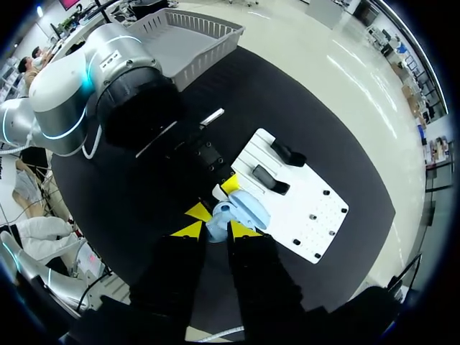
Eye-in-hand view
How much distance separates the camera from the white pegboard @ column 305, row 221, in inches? About 10.2 inches from the camera.
